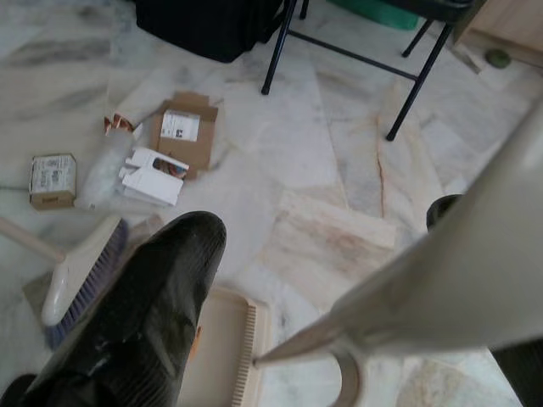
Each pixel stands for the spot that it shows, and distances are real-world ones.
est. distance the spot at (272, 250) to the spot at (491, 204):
29.1 inches
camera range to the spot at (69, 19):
39.2 inches
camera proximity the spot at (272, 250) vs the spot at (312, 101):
the spot at (272, 250)
